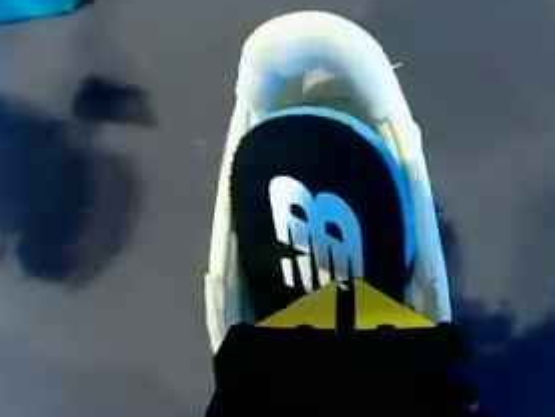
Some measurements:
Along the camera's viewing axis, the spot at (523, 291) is 7.8 in out.
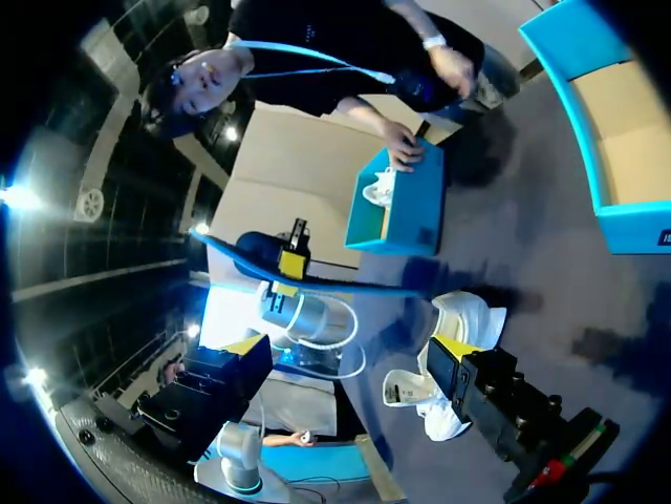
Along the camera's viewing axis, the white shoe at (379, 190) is 26.2 in out.
